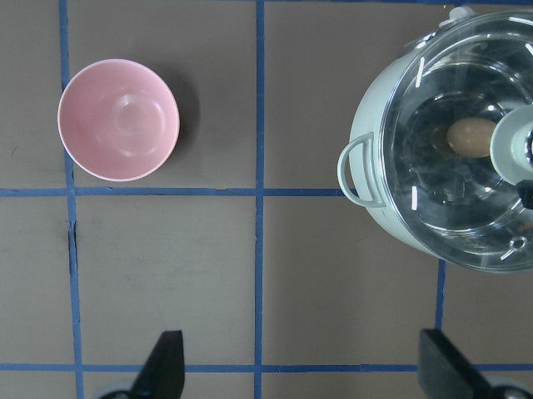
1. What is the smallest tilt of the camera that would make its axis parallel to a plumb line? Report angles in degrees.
6 deg
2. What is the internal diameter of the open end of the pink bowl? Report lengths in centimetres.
12.7 cm
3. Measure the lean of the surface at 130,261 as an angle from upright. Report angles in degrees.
90 deg
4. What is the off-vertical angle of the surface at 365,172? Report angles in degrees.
9 deg
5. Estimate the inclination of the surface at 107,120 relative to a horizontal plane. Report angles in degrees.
22 deg
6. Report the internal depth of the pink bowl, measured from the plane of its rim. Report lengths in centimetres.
4.9 cm
